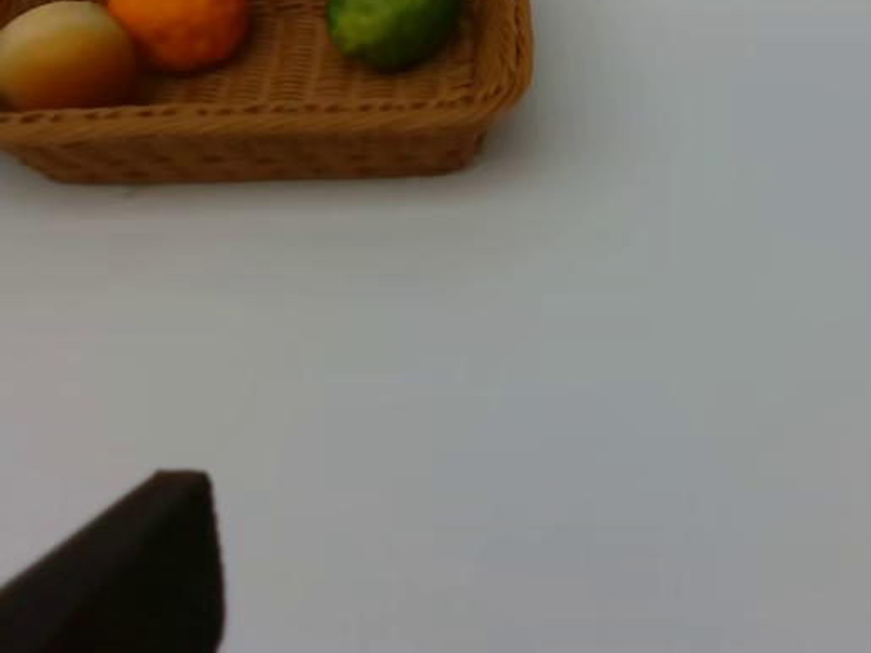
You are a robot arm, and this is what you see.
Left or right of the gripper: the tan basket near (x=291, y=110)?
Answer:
My answer: left.
